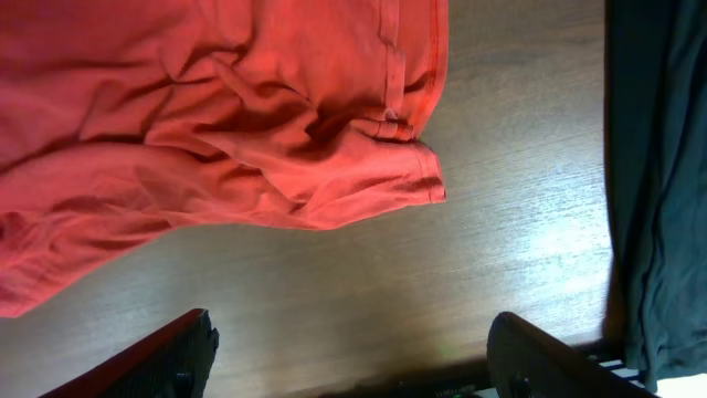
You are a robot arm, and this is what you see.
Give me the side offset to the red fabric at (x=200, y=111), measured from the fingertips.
5.1 in to the left

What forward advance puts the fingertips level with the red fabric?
9.2 in

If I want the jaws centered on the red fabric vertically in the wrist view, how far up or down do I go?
0.5 in up

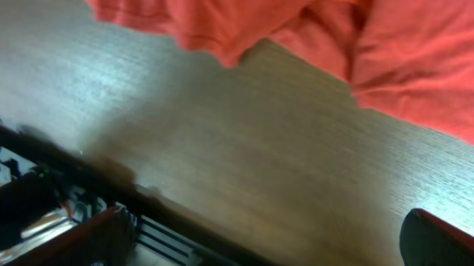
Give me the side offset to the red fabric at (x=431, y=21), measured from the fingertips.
4.3 in to the right

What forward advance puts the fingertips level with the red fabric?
5.5 in

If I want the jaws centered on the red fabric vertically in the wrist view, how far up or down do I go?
1.6 in up

